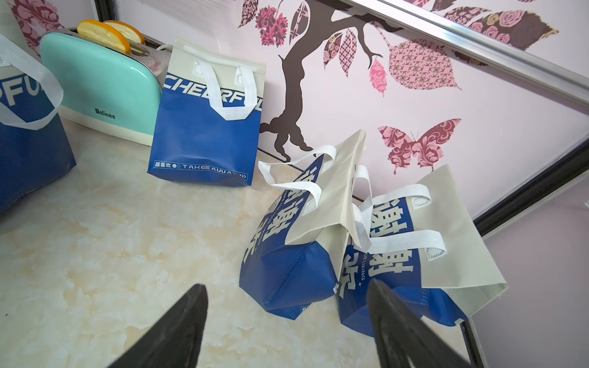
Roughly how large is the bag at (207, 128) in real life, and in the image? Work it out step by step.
Real size ~ 26.4 cm
Edges: (198, 182), (220, 54)
Apparent size = sqrt((220 - 198)**2 + (182 - 54)**2) = 130 px
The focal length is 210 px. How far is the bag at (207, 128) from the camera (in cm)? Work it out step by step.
Depth = focal length * real size / apparent size = 210 * 26.4 / 130 = 42.6 cm
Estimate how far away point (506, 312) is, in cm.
46.6
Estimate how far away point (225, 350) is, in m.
0.31
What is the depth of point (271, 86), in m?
0.59
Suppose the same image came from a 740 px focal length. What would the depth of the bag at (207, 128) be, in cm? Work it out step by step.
Depth = focal length * real size / apparent size = 740 * 26.4 / 130 = 150.3 cm
